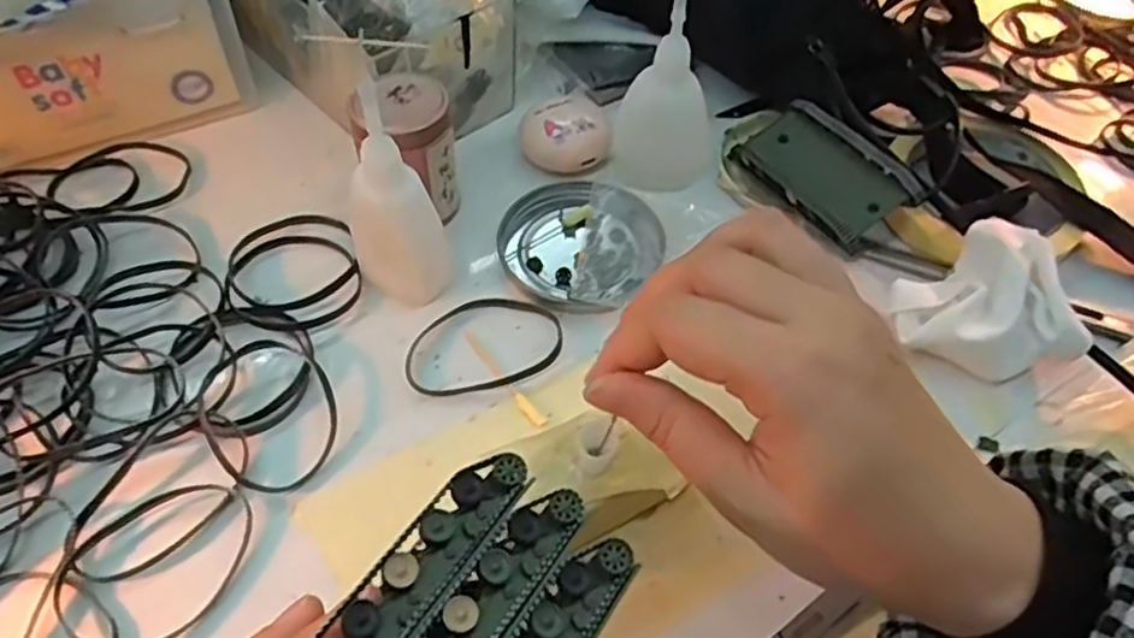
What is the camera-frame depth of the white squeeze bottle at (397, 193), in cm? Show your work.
Edge pixels: (364, 67), (439, 294)
Physical size across the view ≈ 9.8 cm
Apparent size = √((439 − 364)² + (294 − 67)²) = 239 px
Focal length ≈ 780 px
Depth = focal length × physical size ÷ apparent size = 780 × 9.8 ÷ 239 = 32.0 cm
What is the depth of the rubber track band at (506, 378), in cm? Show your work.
Edge pixels: (404, 359), (563, 332)
Physical size across the view ≈ 7.1 cm
Apparent size = √((563 − 404)² + (359 − 332)²) = 161 px
Depth = focal length × physical size ÷ apparent size = 780 × 7.1 ÷ 161 = 34.4 cm
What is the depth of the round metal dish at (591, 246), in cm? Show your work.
Edge pixels: (497, 246), (665, 246)
Physical size across the view ≈ 8.3 cm
Apparent size = 665 − 497 = 168 px
Depth = focal length × physical size ÷ apparent size = 780 × 8.3 ÷ 168 = 38.5 cm
